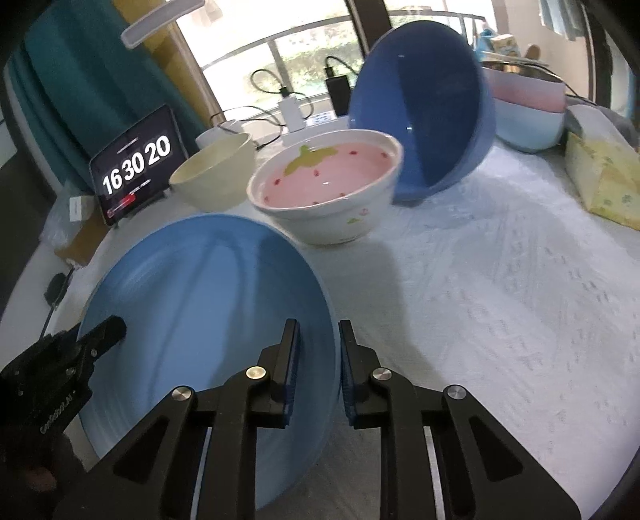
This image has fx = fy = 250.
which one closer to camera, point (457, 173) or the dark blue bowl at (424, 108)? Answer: Point (457, 173).
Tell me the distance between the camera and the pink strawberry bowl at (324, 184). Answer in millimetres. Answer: Close to 226 mm.
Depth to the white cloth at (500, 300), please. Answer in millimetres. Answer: Roughly 117 mm.
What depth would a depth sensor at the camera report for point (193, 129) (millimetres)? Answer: The depth is 394 mm.
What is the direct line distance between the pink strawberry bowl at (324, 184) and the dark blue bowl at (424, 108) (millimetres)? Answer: Around 138 mm.
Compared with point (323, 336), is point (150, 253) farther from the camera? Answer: yes
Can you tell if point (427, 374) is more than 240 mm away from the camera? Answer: no
